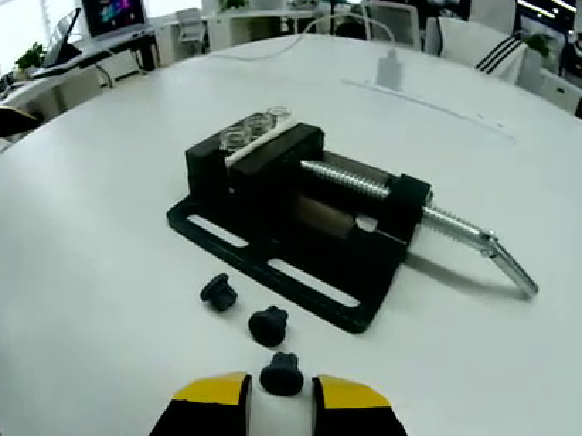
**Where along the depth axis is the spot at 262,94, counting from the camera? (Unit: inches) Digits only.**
16.1

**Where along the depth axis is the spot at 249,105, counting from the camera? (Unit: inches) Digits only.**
14.7

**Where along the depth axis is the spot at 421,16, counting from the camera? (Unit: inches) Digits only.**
61.8

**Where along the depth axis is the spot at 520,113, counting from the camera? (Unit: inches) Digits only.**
17.7

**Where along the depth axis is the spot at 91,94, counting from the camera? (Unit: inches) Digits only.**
92.1

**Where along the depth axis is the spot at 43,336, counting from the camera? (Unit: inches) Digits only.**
4.9

